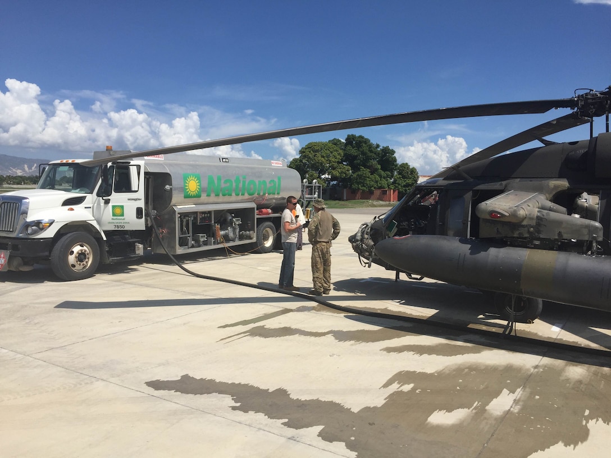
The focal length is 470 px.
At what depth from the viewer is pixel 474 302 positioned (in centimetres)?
802

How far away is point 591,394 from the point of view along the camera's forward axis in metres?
4.40

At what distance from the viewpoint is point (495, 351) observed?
5586 mm

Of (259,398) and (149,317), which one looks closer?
(259,398)

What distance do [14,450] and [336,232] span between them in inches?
238

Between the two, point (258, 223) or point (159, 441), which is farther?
point (258, 223)

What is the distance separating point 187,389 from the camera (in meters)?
4.42

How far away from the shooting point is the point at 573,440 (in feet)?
11.7

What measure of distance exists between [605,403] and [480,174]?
12.8 ft

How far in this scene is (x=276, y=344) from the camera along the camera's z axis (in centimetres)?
575

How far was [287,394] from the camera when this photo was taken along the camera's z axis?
14.2ft

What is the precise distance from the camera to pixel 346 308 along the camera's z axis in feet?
23.9

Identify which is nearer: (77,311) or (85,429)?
(85,429)

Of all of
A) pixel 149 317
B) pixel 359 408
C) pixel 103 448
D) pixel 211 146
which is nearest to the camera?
pixel 103 448

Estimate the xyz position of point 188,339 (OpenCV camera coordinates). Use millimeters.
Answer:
(-1475, 1397, 5934)

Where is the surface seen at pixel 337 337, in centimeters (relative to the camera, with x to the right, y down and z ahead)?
(42, 140, 606)

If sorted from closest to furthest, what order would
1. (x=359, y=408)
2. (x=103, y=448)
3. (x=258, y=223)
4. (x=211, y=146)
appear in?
(x=103, y=448), (x=359, y=408), (x=211, y=146), (x=258, y=223)

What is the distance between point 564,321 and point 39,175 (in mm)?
10913

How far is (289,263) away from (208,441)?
207 inches

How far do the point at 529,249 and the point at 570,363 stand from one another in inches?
52.4

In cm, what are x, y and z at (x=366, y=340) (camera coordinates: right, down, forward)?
(77, 141, 589)

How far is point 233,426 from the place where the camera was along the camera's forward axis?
3.73 meters

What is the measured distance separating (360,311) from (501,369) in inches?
96.9
